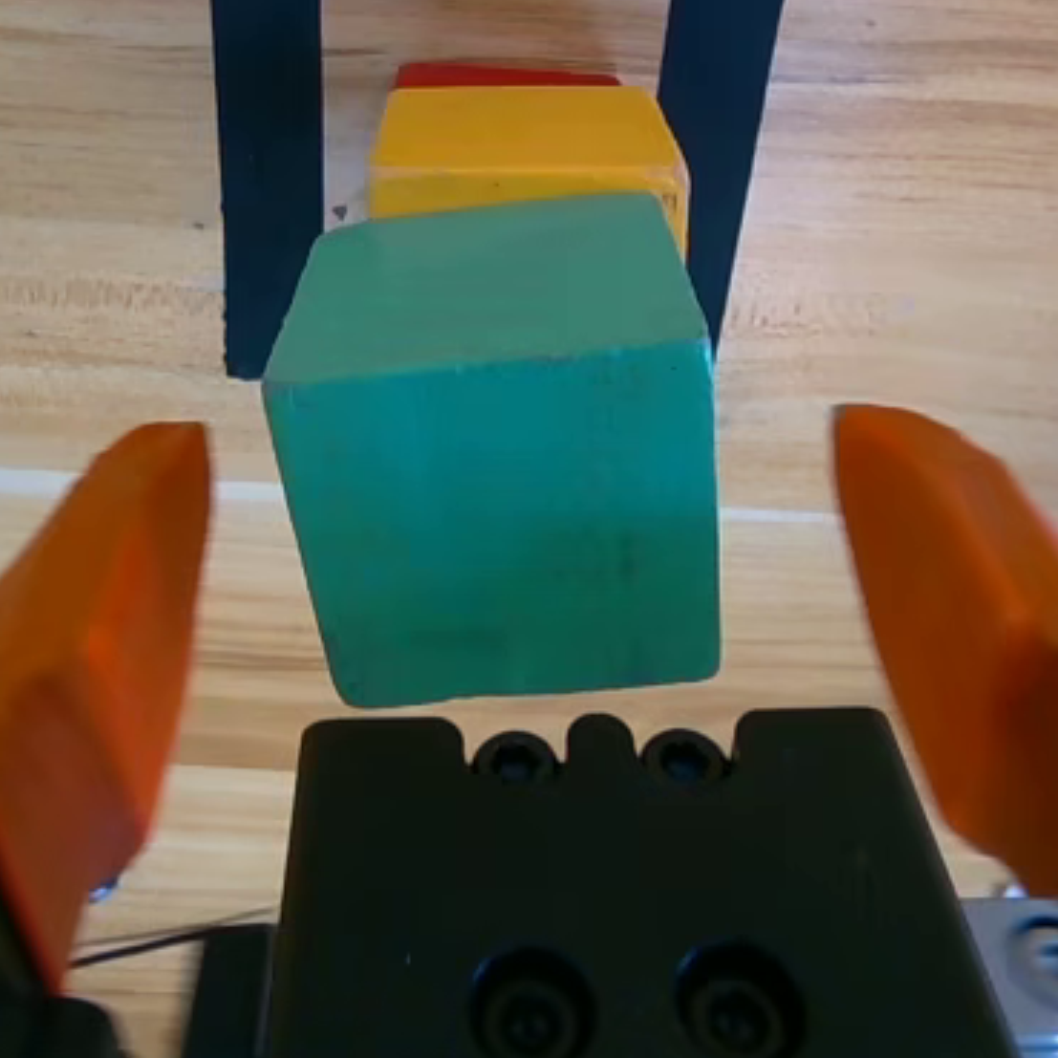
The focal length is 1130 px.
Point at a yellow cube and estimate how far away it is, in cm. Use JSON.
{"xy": [523, 156], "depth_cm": 13.9}
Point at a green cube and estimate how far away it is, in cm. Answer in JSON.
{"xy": [497, 448], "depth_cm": 10.1}
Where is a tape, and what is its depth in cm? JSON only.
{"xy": [273, 124], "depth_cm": 21.3}
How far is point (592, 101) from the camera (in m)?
0.163
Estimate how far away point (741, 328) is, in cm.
23.2
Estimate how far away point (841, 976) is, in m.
0.064
